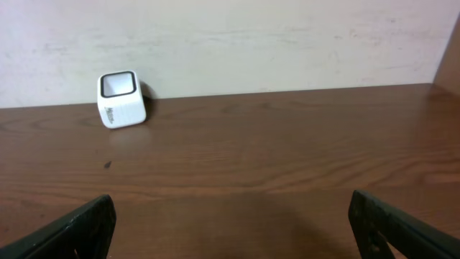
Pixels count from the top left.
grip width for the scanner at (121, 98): 8.6 cm.
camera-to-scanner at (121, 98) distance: 45.9 cm.
